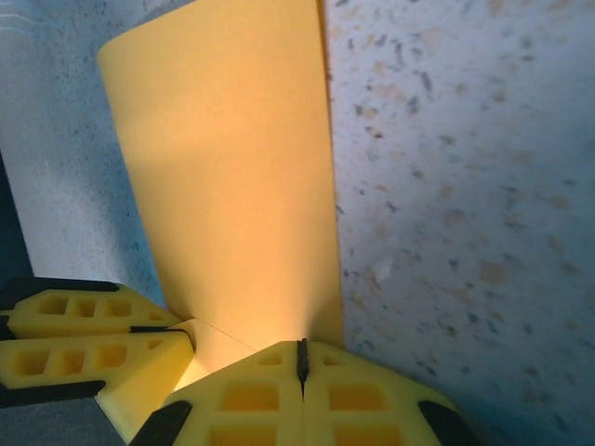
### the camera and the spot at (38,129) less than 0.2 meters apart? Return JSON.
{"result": false}

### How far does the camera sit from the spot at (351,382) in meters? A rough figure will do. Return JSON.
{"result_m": 0.07}

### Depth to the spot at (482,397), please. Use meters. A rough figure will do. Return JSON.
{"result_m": 0.06}

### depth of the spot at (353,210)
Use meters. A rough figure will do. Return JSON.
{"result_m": 0.07}

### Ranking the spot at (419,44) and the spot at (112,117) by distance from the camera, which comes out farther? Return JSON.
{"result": "spot at (112,117)"}

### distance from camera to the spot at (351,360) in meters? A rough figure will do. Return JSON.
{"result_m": 0.08}

